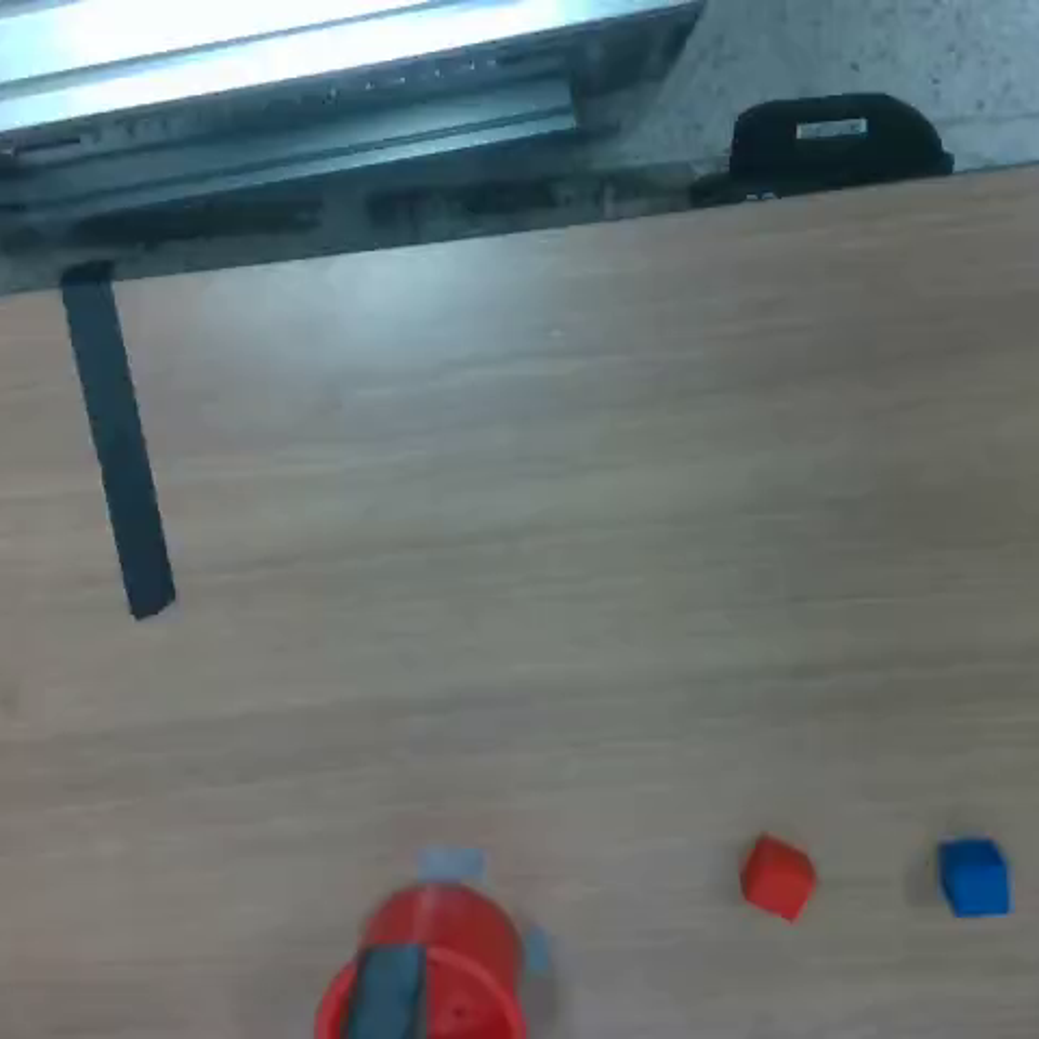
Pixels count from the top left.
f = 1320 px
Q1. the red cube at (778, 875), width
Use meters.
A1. Approximately 0.031 meters.

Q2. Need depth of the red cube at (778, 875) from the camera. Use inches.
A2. Roughly 24.4 inches from the viewpoint.

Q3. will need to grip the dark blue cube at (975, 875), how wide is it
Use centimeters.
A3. That'd be about 2.9 centimeters.

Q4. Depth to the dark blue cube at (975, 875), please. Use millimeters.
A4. Somewhere near 614 millimeters.

